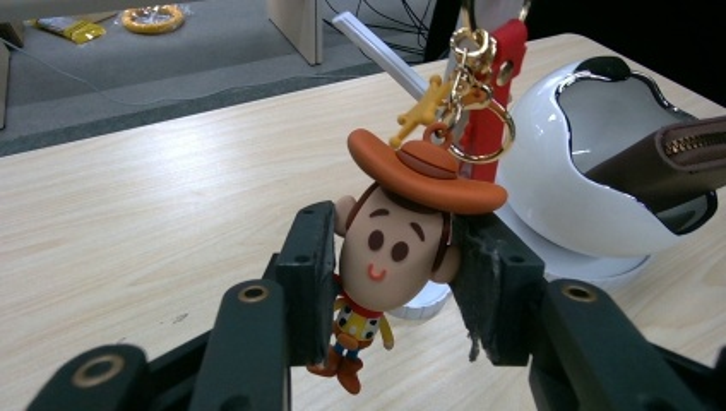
The cowboy keychain near (394, 247) is at a depth of 8.6cm.
Measured from the camera, pixel (487, 291) is 8.0cm away.
The range from the camera to pixel (14, 168) is 28.7cm.
The camera's distance to pixel (209, 84) is greater than its distance to pixel (196, 230) by 116.1cm.
